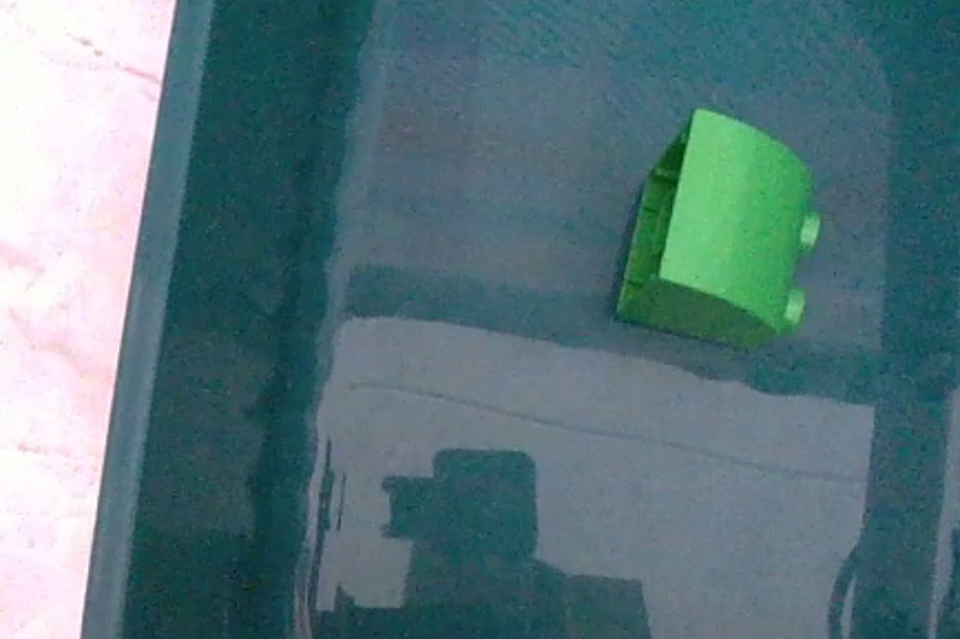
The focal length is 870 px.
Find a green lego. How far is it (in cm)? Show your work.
Position in the image: (724, 231)
Edge pixels: (703, 336), (750, 127)
Size in the image = sqrt((750 - 703)^2 + (336 - 127)^2) = 214 px
Physical size ≈ 4.0 cm
Depth = focal length * physical size / size in the image = 870 * 4.0 / 214 = 16.3 cm
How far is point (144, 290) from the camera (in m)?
0.11
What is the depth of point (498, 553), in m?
0.18
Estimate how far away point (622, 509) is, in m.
0.18
